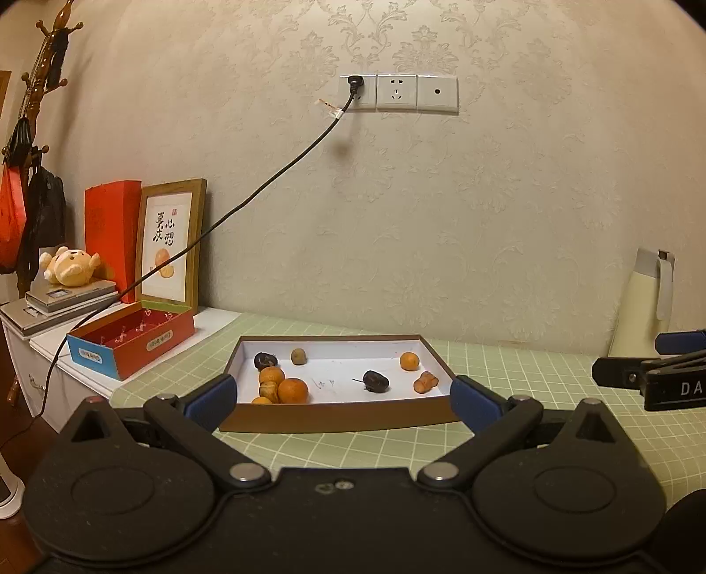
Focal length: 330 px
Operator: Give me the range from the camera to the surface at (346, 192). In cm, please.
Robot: 69.3cm.
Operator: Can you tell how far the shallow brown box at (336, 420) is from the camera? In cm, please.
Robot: 38.8cm.
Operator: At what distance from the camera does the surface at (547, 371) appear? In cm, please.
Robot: 54.6cm.
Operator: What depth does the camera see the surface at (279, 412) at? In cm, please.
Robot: 37.3cm.
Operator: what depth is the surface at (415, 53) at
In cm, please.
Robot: 56.5cm.
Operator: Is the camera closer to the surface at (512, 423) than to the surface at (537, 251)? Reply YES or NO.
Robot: YES.
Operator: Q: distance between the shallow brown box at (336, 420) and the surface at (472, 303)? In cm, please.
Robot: 43.3cm.
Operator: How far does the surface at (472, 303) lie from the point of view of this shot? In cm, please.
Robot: 68.0cm.
